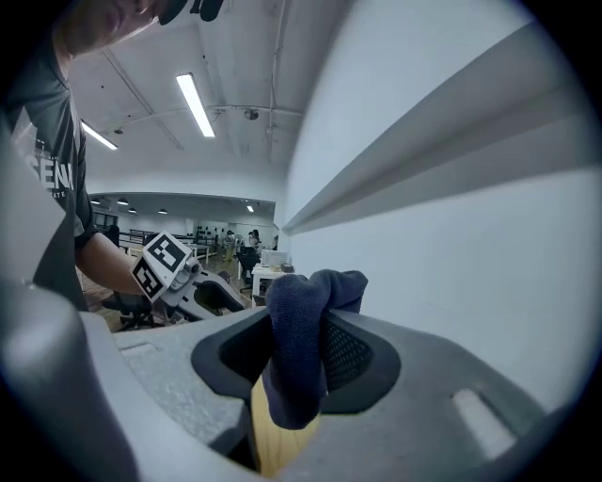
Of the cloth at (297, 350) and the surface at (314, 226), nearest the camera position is the cloth at (297, 350).
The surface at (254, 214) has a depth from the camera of 4.63 m.
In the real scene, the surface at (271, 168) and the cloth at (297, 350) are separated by 3.48 m, point to point.
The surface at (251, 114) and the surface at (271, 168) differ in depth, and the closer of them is the surface at (251, 114).
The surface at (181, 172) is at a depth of 2.62 m.
